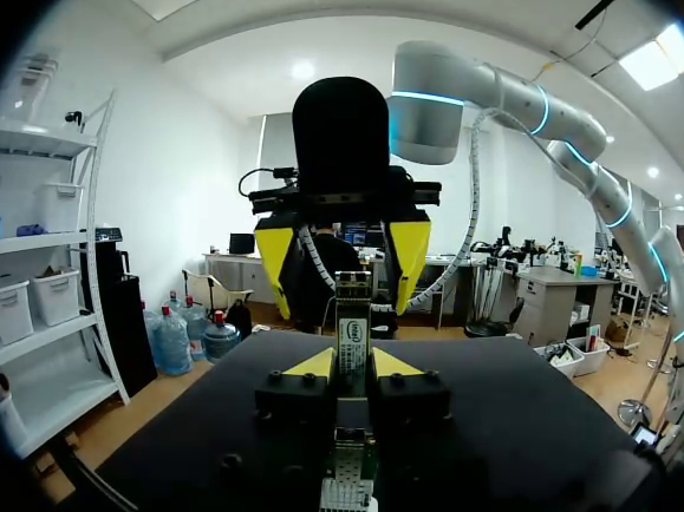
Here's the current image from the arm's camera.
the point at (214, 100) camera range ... 224 cm
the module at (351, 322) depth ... 10 cm
